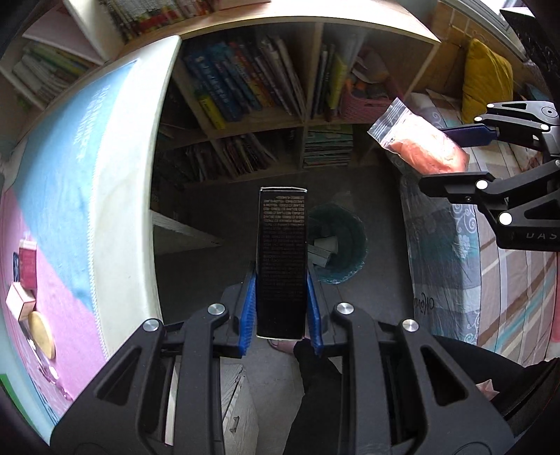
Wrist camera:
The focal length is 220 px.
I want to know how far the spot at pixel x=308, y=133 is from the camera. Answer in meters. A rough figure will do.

Approx. 0.72 m

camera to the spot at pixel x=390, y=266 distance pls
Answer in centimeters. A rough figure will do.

Approx. 87 cm

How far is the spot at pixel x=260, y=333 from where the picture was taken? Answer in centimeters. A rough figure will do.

Approx. 10 cm

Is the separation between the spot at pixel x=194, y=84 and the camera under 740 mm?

Yep

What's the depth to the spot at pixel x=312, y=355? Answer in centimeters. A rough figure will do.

Approx. 62 cm

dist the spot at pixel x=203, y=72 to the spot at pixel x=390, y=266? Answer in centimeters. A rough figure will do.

Approx. 99 cm

